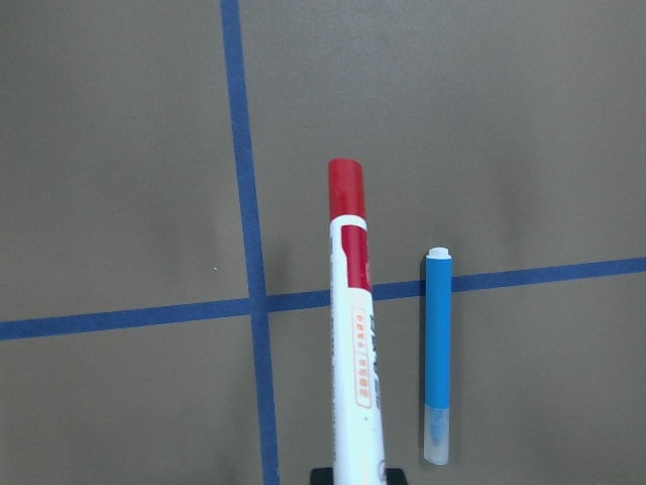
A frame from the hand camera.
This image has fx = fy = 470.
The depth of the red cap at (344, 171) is 181 millimeters.
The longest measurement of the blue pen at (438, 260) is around 135 millimeters.
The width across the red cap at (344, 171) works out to 13 millimeters.
